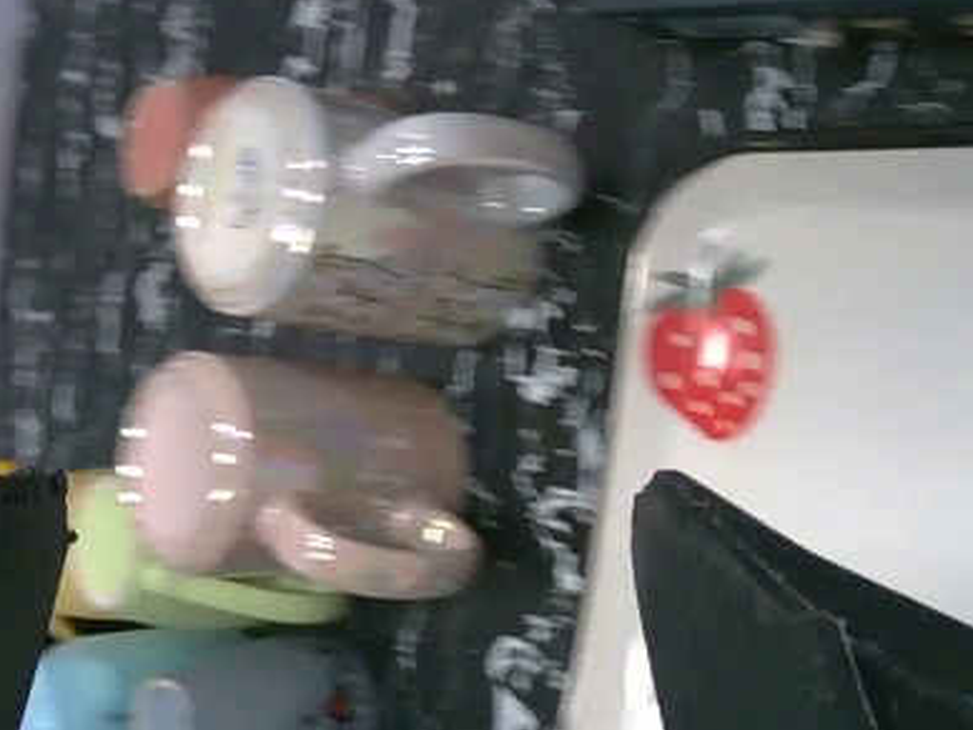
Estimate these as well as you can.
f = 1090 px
Query: Scanning sideways across the image, starting from which edge, right or left, would the pink mug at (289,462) turn up later?
Result: Right.
Query: Suppose a toy car drives from the pink mug straight to the photo's left side. Does it have to cross the middle of the photo?
Result: No.
